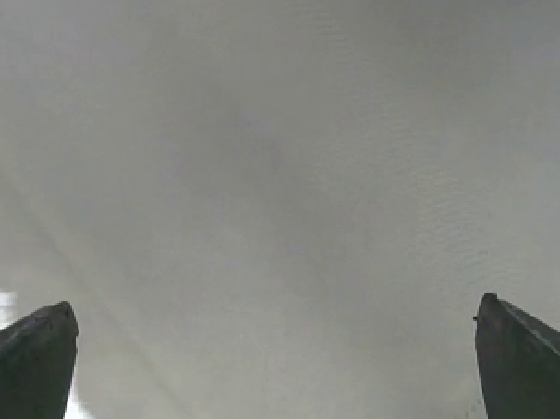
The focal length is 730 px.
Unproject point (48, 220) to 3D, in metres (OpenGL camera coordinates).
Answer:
(-0.086, -0.004, -0.271)

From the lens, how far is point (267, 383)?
273 millimetres

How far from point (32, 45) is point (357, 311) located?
15.0 centimetres

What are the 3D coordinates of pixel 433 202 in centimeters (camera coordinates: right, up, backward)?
(5.4, 0.3, -25.4)

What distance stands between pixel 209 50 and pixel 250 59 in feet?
0.047

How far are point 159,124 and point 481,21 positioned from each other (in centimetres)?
11.5

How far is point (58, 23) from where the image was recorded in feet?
0.833

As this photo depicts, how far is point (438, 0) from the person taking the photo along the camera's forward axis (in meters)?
0.241

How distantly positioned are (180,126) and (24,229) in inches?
2.89

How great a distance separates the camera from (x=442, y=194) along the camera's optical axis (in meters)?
0.253

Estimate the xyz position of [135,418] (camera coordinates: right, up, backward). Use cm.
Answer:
(-5.8, -8.3, -28.7)

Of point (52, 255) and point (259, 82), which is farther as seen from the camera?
point (52, 255)

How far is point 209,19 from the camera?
0.249 m

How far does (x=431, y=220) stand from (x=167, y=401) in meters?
0.124

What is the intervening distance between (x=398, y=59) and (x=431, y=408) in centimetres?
12.8

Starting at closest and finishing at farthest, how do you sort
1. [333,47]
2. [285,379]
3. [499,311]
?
[499,311]
[333,47]
[285,379]

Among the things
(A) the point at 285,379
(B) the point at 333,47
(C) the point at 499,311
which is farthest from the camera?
(A) the point at 285,379

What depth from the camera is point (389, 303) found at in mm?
263

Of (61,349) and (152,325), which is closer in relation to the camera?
(61,349)

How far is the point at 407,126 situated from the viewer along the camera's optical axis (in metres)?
0.250

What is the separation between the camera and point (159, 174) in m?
0.262

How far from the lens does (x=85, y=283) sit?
0.276m
